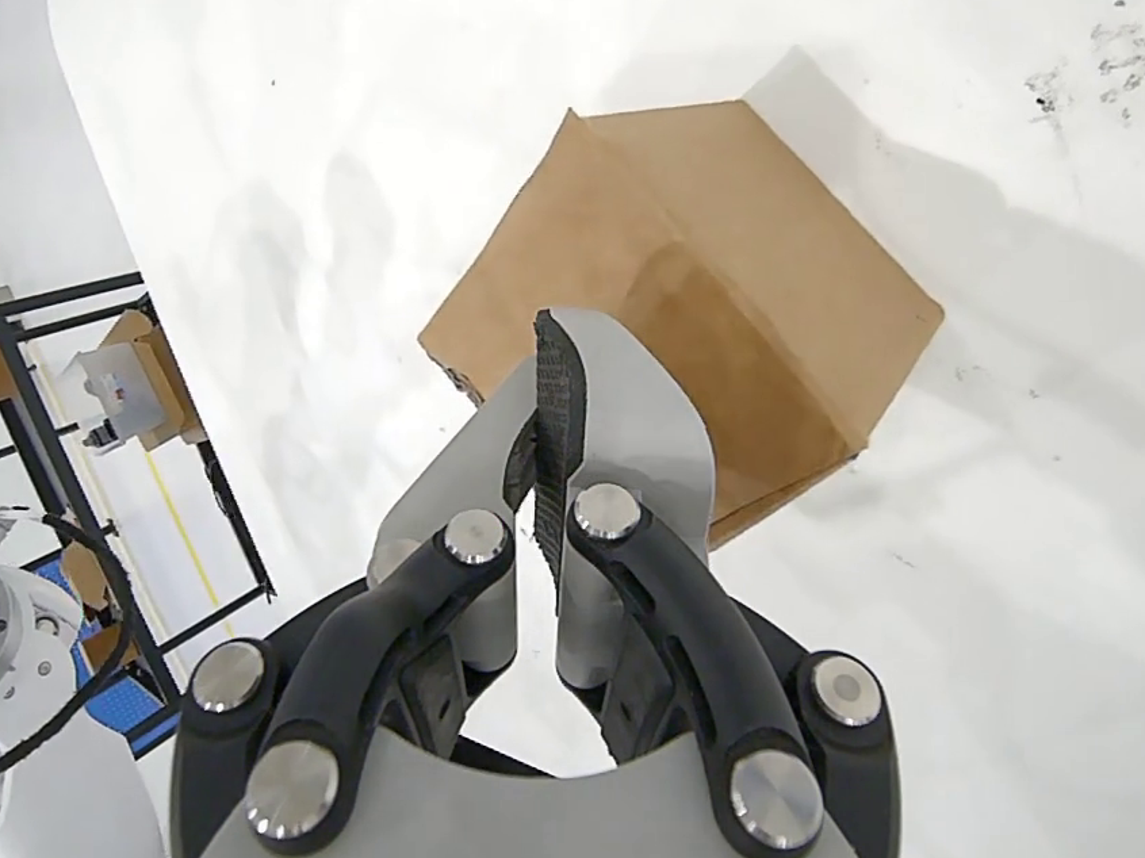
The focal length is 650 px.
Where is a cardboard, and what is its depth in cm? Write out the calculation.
Location: (686, 225)
Edges: (519, 190), (873, 426)
Span in pixels = sqrt((873 - 519)**2 + (426 - 190)**2) = 425 px
Real span ~ 8.5 cm
Depth = focal length * real span / span in pixels = 650 * 8.5 / 425 = 13.0 cm
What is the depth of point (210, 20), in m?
0.338
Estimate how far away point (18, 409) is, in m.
1.239
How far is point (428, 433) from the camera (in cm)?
33.3
